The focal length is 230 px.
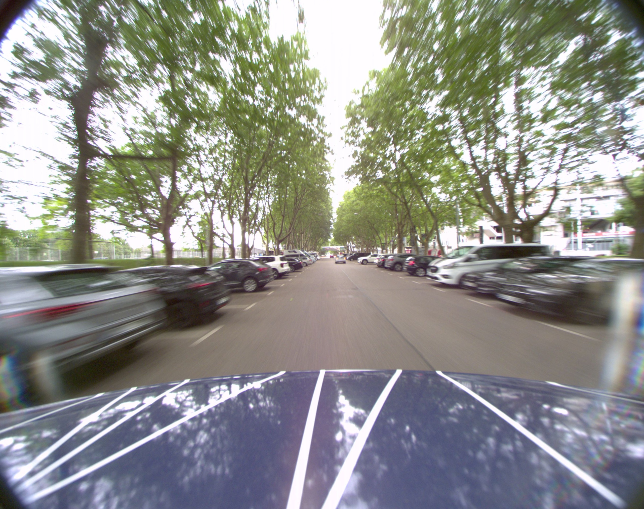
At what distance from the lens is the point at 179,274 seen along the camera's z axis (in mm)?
5379

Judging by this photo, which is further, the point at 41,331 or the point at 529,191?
the point at 529,191

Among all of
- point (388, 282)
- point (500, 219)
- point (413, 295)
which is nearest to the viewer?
point (413, 295)

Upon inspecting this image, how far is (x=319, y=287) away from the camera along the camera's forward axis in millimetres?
11293

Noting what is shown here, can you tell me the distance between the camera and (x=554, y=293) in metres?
4.87

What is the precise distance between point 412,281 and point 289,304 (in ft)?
25.8

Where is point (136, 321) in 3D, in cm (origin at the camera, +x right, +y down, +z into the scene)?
(-286, 99, 347)

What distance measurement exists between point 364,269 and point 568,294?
17.3m

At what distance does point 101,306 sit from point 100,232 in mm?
6730

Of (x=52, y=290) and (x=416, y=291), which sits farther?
(x=416, y=291)

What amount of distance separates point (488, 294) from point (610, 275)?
272 cm

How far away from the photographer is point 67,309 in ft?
8.92

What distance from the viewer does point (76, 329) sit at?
2.67m

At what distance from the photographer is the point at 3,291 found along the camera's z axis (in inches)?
101

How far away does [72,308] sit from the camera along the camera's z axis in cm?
280

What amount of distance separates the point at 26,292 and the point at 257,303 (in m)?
5.67

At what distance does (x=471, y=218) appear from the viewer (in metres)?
40.6

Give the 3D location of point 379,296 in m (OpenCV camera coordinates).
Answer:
(2.08, 1.48, 8.46)

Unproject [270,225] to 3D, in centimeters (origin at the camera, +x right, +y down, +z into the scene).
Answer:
(-1474, -892, 6358)

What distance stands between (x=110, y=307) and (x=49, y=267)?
21.0 m

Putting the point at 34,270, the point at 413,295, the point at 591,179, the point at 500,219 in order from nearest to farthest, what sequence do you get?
the point at 413,295 → the point at 500,219 → the point at 34,270 → the point at 591,179

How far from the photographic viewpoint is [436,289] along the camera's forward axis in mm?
9965
